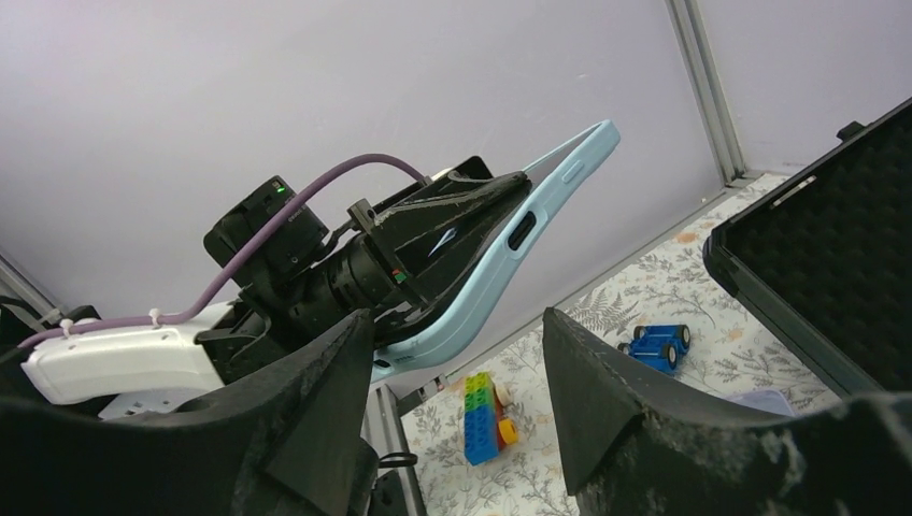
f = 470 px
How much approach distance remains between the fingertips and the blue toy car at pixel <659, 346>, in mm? 171
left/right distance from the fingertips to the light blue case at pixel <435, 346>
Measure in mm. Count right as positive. -7
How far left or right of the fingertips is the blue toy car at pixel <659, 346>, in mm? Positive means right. 217
